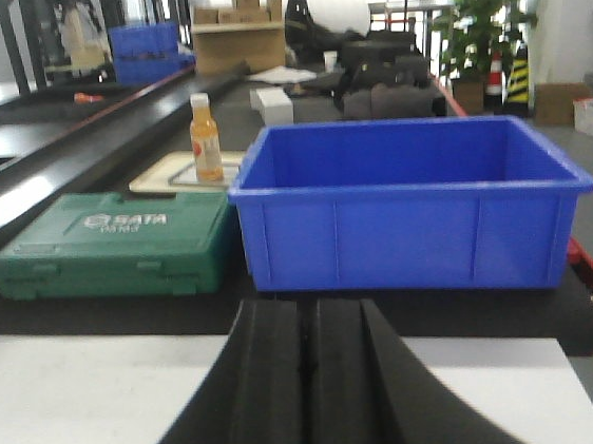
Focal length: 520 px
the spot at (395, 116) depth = 4.5 ft
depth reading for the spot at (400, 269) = 2.4 ft
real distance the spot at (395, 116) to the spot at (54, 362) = 3.3 ft
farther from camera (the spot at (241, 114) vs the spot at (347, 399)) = the spot at (241, 114)
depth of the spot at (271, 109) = 5.3 ft
